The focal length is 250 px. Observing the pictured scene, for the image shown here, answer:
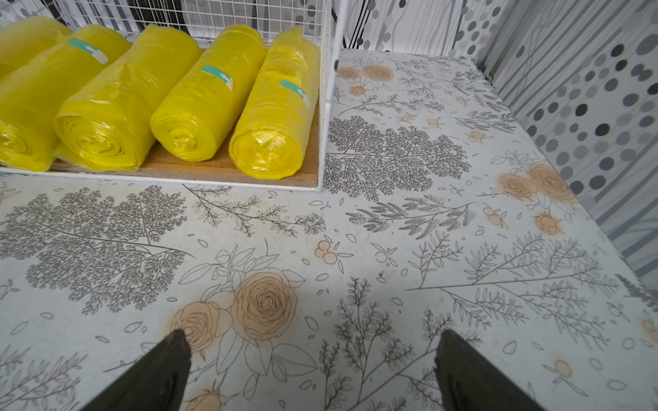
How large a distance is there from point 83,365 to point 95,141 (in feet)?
0.42

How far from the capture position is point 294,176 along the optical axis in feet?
0.65

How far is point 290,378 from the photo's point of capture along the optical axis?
0.449 feet

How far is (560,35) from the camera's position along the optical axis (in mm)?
334

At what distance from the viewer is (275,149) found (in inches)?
6.81

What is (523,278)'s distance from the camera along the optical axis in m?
0.19

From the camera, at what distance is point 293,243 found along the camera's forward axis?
7.12 inches

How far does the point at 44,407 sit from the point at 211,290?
85 mm

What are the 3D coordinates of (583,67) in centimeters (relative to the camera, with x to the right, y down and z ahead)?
(29.2, -14.9, 30.9)

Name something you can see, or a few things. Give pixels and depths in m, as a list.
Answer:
- yellow rolls (197, 89): 0.174 m
- table (424, 226): 0.204 m
- shelf (224, 165): 0.197 m

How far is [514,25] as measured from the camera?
0.38 m

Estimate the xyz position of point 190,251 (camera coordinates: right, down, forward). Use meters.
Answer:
(-0.094, 0.029, 0.167)

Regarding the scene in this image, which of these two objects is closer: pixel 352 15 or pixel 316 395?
pixel 316 395

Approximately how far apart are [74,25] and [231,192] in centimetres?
41.2

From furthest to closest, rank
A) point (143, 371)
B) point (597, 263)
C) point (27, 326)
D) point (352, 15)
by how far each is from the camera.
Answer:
point (352, 15), point (597, 263), point (27, 326), point (143, 371)

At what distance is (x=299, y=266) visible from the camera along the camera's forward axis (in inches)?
6.76

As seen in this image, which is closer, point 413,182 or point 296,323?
point 296,323

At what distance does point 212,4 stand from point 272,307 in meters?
0.40
